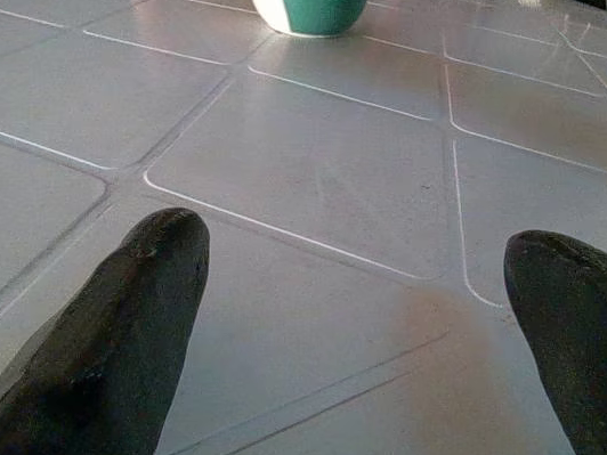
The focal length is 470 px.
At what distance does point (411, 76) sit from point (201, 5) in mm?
169

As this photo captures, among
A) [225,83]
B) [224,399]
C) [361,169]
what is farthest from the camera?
[225,83]

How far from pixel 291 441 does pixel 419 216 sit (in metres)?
0.089

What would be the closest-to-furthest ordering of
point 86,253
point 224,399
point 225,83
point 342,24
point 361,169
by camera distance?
point 224,399, point 86,253, point 361,169, point 225,83, point 342,24

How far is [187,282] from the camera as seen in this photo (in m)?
0.088

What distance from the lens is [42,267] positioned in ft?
0.407

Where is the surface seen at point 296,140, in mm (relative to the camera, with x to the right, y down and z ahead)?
(-3, -35, 188)

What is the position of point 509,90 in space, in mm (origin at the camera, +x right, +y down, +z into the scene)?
(119, -79, 260)

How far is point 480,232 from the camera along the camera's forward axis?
0.155 metres

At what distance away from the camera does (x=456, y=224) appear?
0.156 m

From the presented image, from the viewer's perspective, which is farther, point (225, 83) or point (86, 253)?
point (225, 83)

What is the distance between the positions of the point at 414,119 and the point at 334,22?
0.345 feet

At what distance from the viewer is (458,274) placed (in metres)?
0.137

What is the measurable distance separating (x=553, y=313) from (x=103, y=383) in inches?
2.89

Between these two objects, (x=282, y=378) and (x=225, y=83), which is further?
(x=225, y=83)

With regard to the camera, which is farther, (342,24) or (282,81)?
(342,24)

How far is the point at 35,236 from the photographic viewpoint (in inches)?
5.21

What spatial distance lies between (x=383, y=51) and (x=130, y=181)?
0.648 ft

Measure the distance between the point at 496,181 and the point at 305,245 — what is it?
0.089m

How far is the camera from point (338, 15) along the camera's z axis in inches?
10.88

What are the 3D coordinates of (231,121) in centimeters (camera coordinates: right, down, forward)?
(-3.0, -4.5, 19.6)

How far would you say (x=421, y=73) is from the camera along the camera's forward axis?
265 millimetres

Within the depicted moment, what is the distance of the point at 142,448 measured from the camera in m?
0.071
